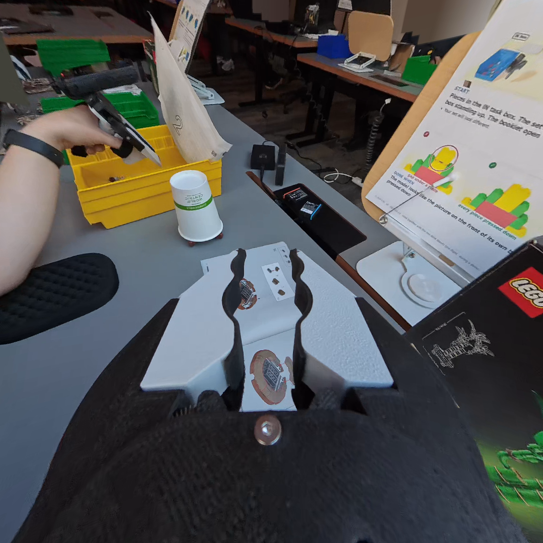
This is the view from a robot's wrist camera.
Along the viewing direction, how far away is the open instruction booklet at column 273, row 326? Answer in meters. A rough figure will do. About 0.36 m.
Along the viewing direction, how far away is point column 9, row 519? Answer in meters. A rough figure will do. About 0.23 m.
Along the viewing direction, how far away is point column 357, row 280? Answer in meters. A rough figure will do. About 0.46 m.
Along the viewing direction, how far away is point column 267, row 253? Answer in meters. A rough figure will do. About 0.47 m.
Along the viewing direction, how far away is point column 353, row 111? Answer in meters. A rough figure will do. About 3.02 m.
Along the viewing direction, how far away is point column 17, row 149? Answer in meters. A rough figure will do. About 0.35 m.
